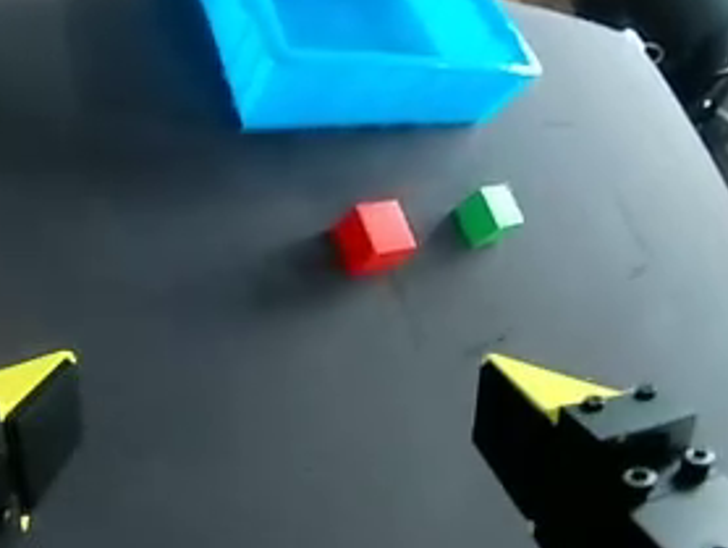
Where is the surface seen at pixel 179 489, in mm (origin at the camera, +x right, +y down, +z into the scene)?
(-75, 96, 217)

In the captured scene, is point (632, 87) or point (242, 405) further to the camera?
point (632, 87)

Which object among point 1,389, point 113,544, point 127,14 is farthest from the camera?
point 127,14

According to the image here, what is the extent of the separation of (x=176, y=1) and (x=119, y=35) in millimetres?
59

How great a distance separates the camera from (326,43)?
14.70 inches

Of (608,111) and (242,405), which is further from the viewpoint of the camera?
(608,111)

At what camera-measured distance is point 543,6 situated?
2351 mm

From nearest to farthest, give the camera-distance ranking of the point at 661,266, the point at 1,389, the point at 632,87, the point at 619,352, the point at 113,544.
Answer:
the point at 1,389, the point at 113,544, the point at 619,352, the point at 661,266, the point at 632,87

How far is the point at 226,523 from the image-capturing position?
0.725 feet

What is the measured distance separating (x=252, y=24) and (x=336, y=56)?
0.165 ft

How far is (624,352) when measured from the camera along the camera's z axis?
404 mm

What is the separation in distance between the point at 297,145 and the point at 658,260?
0.380m

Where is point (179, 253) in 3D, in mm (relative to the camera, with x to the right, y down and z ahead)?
(-90, -9, 261)

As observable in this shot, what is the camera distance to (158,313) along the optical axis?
0.244m

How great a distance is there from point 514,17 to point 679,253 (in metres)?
0.321

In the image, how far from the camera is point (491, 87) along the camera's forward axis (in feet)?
1.235

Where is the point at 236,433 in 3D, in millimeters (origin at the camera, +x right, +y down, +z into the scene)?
(-55, 74, 241)

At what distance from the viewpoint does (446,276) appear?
34.0 centimetres

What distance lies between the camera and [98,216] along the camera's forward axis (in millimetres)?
246

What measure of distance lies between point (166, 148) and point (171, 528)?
0.641ft

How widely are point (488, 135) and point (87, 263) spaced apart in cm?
31.9

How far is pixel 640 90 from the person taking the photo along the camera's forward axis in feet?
2.227

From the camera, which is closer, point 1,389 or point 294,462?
point 1,389
